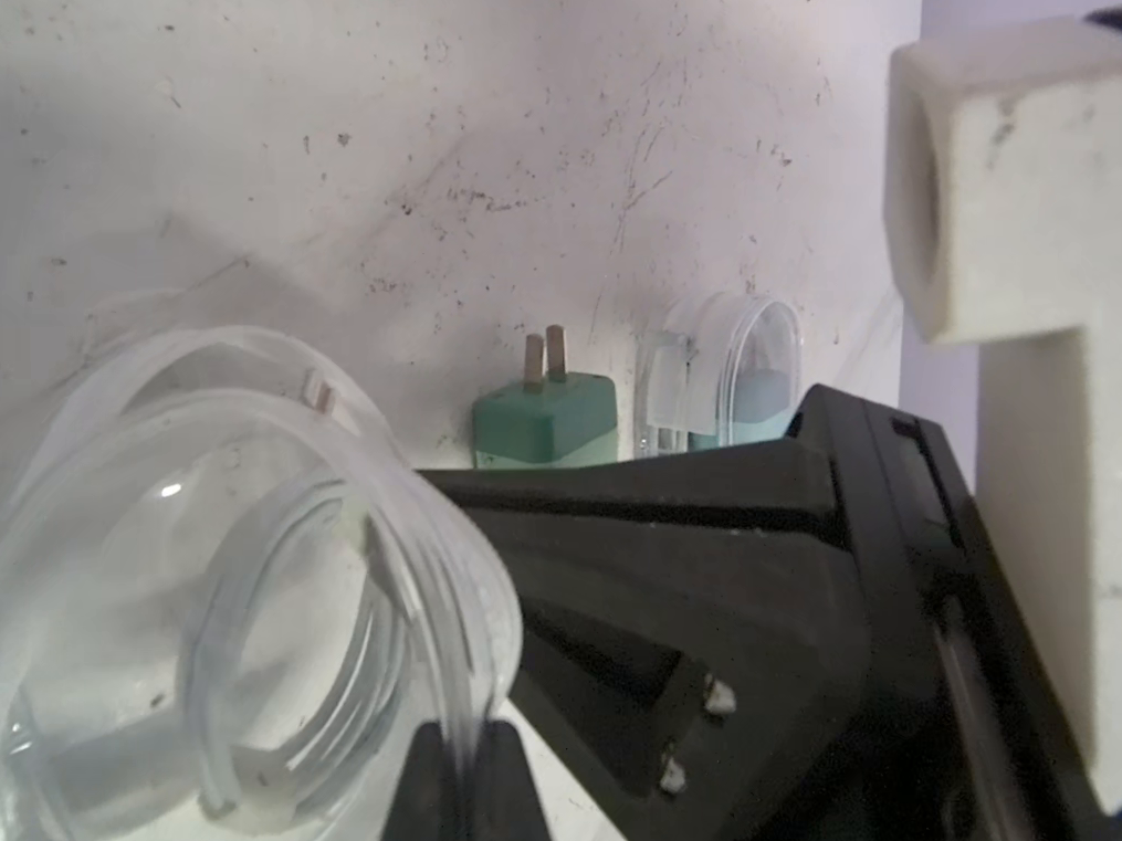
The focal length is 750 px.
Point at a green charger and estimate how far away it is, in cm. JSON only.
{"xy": [545, 423], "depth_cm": 20.1}
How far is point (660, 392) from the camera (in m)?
0.280
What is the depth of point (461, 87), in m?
0.205
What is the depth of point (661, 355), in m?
0.281
